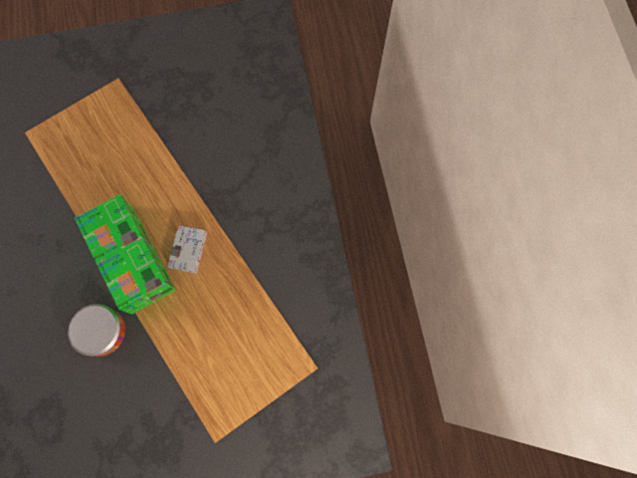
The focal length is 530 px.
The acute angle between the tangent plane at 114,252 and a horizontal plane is 0 degrees.
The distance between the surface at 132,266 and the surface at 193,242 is 11.1 centimetres.
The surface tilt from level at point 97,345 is 0 degrees.
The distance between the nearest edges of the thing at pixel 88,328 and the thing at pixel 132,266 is 1.7 centimetres.
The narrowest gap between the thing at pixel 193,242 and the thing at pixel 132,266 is 0.7 centimetres.
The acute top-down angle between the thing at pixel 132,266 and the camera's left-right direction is 60 degrees.
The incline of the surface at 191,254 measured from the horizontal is 0 degrees.
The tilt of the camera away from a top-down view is 16 degrees.
